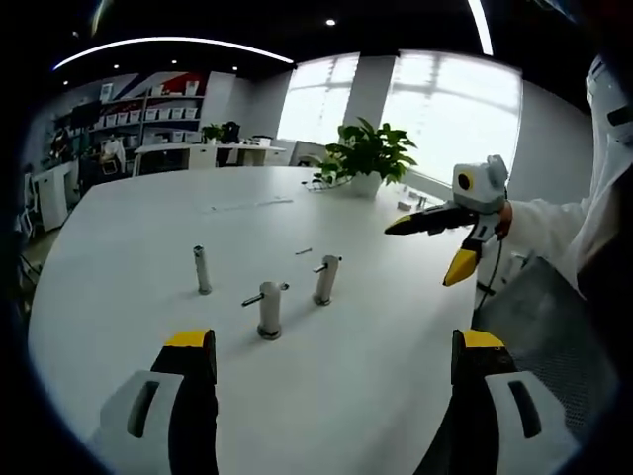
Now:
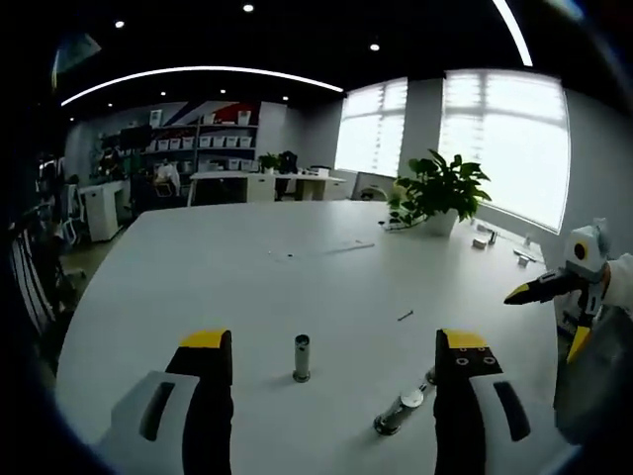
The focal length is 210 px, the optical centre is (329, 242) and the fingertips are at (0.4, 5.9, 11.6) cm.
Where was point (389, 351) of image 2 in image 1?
[282, 276]
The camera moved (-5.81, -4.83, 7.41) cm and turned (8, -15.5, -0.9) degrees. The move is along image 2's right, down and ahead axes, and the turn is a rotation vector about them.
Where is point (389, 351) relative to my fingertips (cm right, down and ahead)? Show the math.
Same point in image 1: (282, 276)
Lens distortion: too large to triangulate
Depth by eye ≈ 23.6 cm
Right of the camera ≈ 7.6 cm
Down from the camera ≈ 14.1 cm
From the fingertips = (right, down, depth) − fingertips = (7.6, 14.1, 23.6) − (0.4, 5.9, 11.6) = (7.2, 8.2, 12.0) cm
If I closed now, would that point be between the fingertips? no
